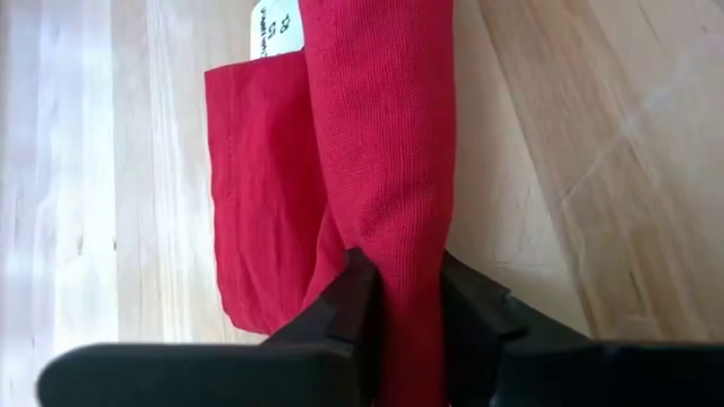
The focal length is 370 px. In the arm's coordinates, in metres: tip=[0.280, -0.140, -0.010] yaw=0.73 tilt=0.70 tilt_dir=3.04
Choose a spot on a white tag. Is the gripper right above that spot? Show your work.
White tag: pixel (277, 34)
Where the gripper would land: (412, 270)
Offset right in the image ≈ -0.052 m
Offset up in the image ≈ 0.093 m
Image right, in the arm's axes = (cos(yaw), sin(yaw)) = (cos(0.73), sin(0.73)) = (0.745, 0.667)
Image up, in the arm's axes = (-sin(yaw), cos(yaw)) = (-0.667, 0.745)
Move = offset right × image right + offset up × image up = -0.052 × (0.745, 0.667) + 0.093 × (-0.667, 0.745) = (-0.101, 0.035) m
New position = tip + move = (0.280, -0.140) + (-0.101, 0.035) = (0.179, -0.105) m
Length of the move = √((-0.101)² + 0.035²) = 0.107 m
Lined up (within 0.02 m)? 0.107 ≥ 0.02, so no
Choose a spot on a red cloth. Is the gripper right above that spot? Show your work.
Red cloth: pixel (333, 112)
Where the gripper would land: (412, 270)
Offset right in the image ≈ -0.012 m
Offset up in the image ≈ 0.045 m
Image right, in the arm's axes = (cos(yaw), sin(yaw)) = (cos(0.73), sin(0.73)) = (0.745, 0.667)
Image up, in the arm's axes = (-sin(yaw), cos(yaw)) = (-0.667, 0.745)
Move = offset right × image right + offset up × image up = -0.012 × (0.745, 0.667) + 0.045 × (-0.667, 0.745) = (-0.039, 0.026) m
New position = tip + move = (0.280, -0.140) + (-0.039, 0.026) = (0.241, -0.114) m
Length of the move = √((-0.039)² + 0.026²) = 0.047 m
Lined up (within 0.02 m)? 0.047 ≥ 0.02, so no
